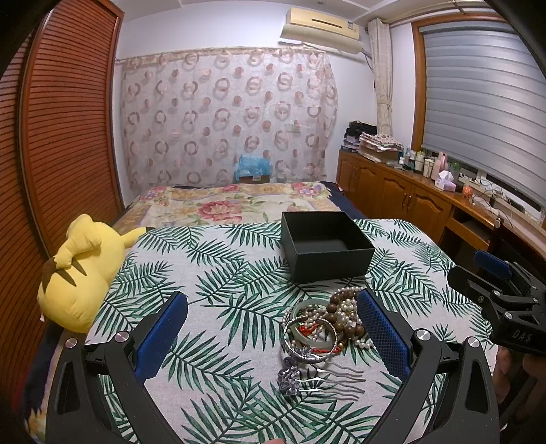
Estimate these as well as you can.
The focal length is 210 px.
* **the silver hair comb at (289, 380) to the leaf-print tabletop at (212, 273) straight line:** 20.3cm
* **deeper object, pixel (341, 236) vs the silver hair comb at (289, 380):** pixel (341, 236)
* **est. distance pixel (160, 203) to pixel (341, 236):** 117.5cm
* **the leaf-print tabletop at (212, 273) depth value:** 31.8cm
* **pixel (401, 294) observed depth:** 28.3cm
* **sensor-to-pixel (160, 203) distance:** 119.3cm
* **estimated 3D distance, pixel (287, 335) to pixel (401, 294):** 19.8cm
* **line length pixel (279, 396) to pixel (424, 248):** 43.3cm
